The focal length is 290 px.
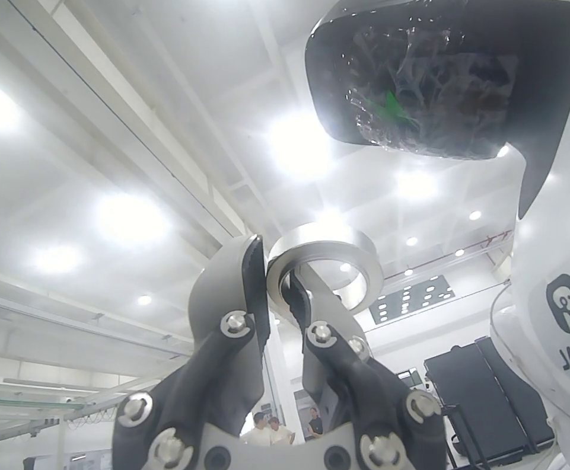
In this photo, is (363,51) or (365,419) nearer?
(365,419)

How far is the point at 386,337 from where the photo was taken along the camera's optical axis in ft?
23.049

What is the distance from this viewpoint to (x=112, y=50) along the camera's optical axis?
3844 millimetres

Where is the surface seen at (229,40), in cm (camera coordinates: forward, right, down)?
(401.5, -74.8, -263.7)

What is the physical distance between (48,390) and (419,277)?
330.14 inches

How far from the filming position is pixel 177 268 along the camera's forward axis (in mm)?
5163

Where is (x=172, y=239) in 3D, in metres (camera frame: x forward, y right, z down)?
(4.902, -1.944, 0.081)

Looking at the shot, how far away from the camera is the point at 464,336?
20.660ft

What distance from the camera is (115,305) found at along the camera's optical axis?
15.397ft

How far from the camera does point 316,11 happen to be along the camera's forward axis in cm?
375.7

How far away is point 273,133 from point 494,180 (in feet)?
16.001

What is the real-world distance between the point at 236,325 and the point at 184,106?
5.216 m

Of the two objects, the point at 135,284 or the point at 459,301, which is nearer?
the point at 135,284

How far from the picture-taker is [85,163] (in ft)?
12.545

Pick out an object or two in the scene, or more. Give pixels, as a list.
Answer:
- silver metal ring (324,245)

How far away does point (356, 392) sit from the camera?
69 mm

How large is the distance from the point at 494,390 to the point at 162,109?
624.1 cm

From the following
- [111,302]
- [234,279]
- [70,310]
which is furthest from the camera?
[111,302]
